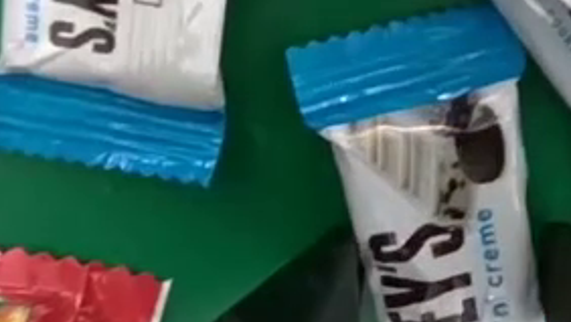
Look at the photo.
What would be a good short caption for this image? Wrapped candies on a green surface
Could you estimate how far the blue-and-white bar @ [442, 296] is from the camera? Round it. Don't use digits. Ten centimetres.
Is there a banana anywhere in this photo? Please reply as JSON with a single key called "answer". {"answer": "no"}
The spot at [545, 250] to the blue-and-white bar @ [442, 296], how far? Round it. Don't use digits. Two centimetres.
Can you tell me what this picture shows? Several small wrapped candies lie on a green surface, including white Hershey's cookies 'n' creme bars with blue ends and a red wrapper at the lower left.
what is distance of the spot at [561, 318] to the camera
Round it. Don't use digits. Nine centimetres.
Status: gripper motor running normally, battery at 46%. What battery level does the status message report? 46%
